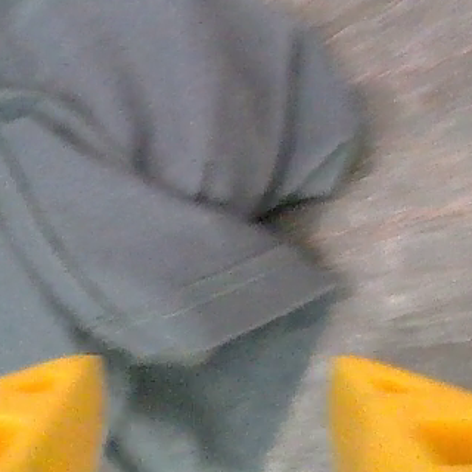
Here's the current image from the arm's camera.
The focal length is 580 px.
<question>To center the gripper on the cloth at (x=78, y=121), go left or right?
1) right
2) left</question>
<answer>2</answer>
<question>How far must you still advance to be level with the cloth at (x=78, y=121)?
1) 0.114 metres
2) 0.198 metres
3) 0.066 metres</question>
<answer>1</answer>
